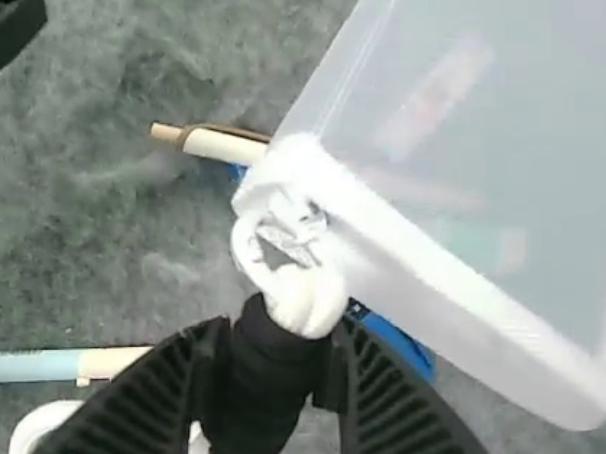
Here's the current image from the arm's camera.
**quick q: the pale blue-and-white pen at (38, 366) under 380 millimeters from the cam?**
Yes

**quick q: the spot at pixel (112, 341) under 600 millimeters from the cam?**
Yes

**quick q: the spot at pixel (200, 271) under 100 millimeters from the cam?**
No

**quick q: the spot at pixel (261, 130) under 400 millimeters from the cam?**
Yes

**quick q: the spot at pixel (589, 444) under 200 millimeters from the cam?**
No

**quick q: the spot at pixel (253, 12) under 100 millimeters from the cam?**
No

